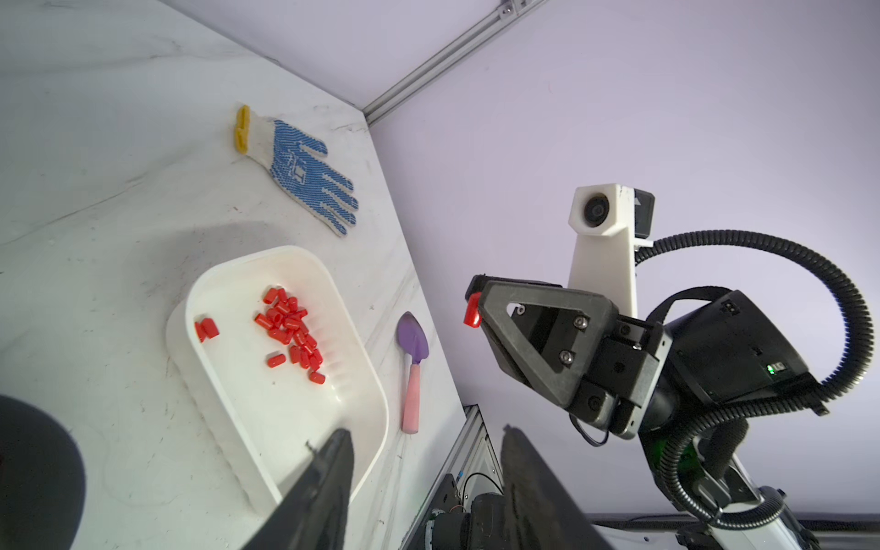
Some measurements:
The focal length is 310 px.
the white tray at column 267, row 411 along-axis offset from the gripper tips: 0.166 meters
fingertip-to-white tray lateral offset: Left by 0.174 meters
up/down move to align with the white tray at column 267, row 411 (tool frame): Down by 0.181 meters
